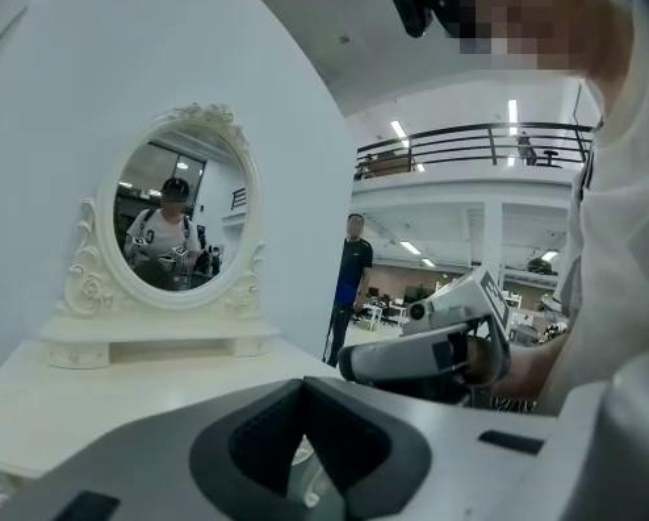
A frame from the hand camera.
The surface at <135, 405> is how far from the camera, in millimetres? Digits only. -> 227
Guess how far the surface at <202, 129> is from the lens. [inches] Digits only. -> 21.4
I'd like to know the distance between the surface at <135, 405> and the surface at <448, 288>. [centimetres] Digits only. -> 55.9
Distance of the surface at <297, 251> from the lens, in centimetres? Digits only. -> 91.6
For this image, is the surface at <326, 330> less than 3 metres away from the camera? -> yes
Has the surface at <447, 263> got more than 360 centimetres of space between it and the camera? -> yes
